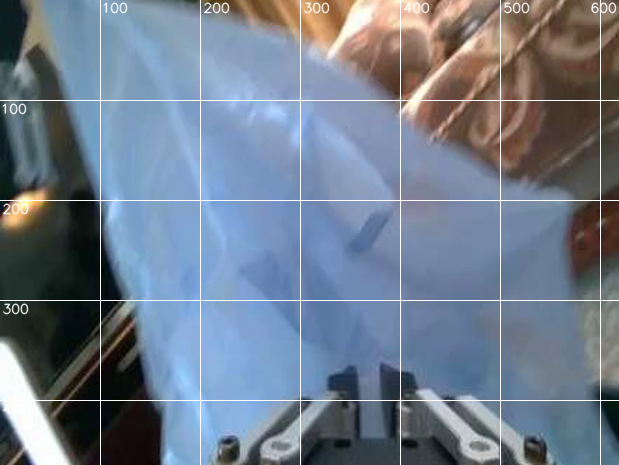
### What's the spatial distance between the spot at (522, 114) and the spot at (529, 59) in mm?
about 66 millimetres

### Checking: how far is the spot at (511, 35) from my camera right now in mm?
about 719 millimetres

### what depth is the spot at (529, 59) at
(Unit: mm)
about 699 millimetres

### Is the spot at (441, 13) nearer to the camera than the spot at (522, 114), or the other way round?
the spot at (522, 114)

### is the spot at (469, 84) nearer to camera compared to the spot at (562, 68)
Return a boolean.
false

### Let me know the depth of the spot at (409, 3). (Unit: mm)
about 1277 millimetres

